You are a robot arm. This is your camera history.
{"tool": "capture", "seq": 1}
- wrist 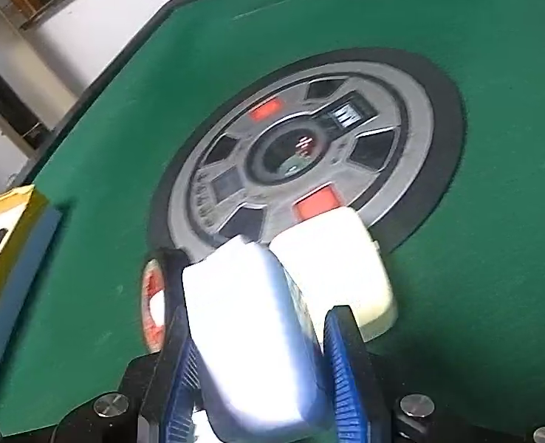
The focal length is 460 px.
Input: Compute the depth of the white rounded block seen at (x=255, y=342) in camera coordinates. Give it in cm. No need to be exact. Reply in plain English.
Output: The depth is 10 centimetres.
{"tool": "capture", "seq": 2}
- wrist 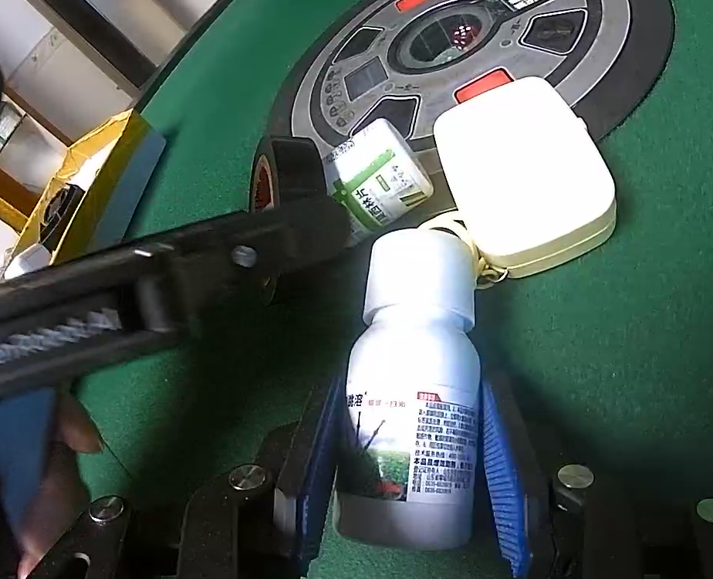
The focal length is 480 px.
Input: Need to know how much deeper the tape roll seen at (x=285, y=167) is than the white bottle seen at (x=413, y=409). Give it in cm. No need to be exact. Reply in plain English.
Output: The gap is 5 centimetres.
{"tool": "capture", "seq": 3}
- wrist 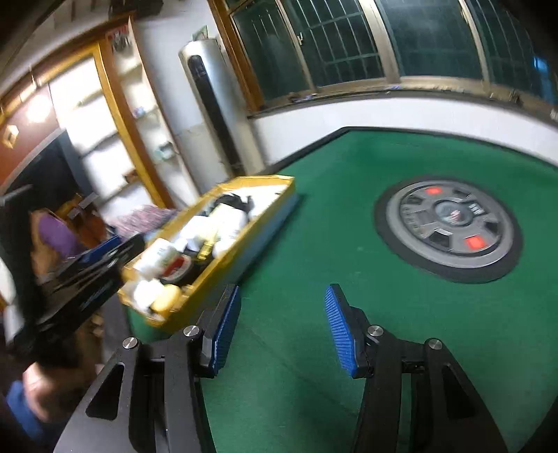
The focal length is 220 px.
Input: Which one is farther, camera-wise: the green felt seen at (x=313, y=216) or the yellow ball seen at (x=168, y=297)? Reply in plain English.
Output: That's the green felt.
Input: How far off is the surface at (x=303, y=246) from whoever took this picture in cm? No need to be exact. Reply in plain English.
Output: I'd estimate 25 centimetres.
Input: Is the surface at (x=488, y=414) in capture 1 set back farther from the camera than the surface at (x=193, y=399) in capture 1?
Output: Yep
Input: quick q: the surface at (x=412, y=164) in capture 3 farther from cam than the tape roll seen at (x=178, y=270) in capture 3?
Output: Yep
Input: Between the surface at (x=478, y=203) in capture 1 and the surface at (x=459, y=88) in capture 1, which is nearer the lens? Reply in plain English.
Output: Closer: the surface at (x=478, y=203) in capture 1
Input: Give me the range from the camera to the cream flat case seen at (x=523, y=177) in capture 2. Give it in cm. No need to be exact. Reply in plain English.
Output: Maybe 13 centimetres.
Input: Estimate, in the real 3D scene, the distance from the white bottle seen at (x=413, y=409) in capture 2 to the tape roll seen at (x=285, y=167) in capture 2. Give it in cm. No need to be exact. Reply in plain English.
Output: About 9 centimetres apart.
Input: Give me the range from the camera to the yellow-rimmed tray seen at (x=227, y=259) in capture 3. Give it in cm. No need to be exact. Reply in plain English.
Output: The yellow-rimmed tray seen at (x=227, y=259) in capture 3 sits about 21 centimetres away.
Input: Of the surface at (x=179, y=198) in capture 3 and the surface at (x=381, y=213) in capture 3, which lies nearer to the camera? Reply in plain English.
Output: The surface at (x=381, y=213) in capture 3 is closer.
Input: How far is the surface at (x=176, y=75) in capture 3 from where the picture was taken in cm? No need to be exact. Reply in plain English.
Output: The camera is 145 centimetres from the surface at (x=176, y=75) in capture 3.
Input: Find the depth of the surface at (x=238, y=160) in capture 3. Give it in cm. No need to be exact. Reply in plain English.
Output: Roughly 189 centimetres.
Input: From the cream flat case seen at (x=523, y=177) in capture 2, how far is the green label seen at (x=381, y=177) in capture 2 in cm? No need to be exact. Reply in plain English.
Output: approx 5 centimetres
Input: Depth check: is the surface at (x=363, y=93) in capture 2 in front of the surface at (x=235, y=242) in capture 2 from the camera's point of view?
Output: Nope
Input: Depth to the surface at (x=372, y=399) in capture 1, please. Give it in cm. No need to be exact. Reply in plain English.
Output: 8 centimetres or so.
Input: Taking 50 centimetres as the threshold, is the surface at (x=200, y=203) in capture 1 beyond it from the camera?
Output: Nope
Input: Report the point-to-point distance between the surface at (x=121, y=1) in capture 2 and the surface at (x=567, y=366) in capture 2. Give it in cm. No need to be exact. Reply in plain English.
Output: Estimated: 212 centimetres.
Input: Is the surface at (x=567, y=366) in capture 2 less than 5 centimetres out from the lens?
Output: Nope
